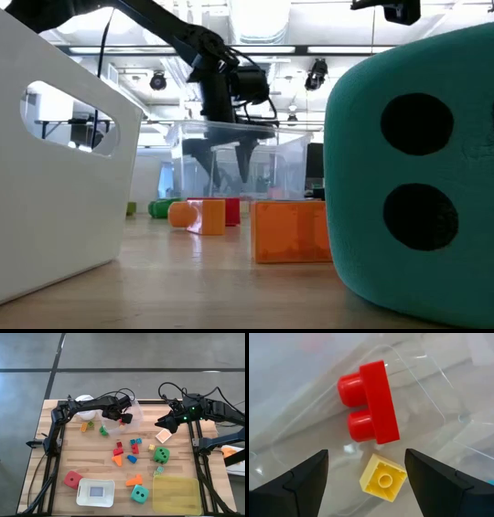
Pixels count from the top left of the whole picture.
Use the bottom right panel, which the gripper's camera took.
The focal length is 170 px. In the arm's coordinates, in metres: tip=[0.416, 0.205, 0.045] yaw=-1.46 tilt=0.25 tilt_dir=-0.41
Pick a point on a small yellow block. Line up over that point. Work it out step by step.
Small yellow block: pixel (383, 477)
Spot straight below the gripper: (359, 443)
Error right in the image ≈ 0.025 m
Error up in the image ≈ -0.037 m
Image right, in the arm's axes = (cos(yaw), sin(yaw)) = (cos(-1.46), sin(-1.46)) = (0.111, -0.994)
Image up, in the arm's axes = (-sin(yaw), cos(yaw)) = (0.994, 0.111)
Move = error right × image right + error up × image up = 0.025 × (0.111, -0.994) + (-0.037) × (0.994, 0.111) = (-0.034, -0.029) m
Target = tip + move = (0.416, 0.205) + (-0.034, -0.029) = (0.382, 0.176) m
Length of the move = √((-0.034)² + (-0.029)²) = 0.045 m
Lined up before moving (within 0.02 m)? 0.045 ≥ 0.02, so no
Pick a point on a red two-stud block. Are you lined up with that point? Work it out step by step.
Red two-stud block: pixel (370, 403)
Spot straight below the gripper: (359, 443)
Error right in the image ≈ 0.008 m
Error up in the image ≈ 0.034 m
Image right, in the arm's axes = (cos(yaw), sin(yaw)) = (cos(-1.46), sin(-1.46)) = (0.111, -0.994)
Image up, in the arm's axes = (-sin(yaw), cos(yaw)) = (0.994, 0.111)
Move = error right × image right + error up × image up = 0.008 × (0.111, -0.994) + 0.034 × (0.994, 0.111) = (0.035, -0.004) m
Target = tip + move = (0.416, 0.205) + (0.035, -0.004) = (0.451, 0.201) m
Length of the move = √(0.035² + (-0.004)²) = 0.035 m
Lined up (within 0.02 m)? 0.035 ≥ 0.02, so no
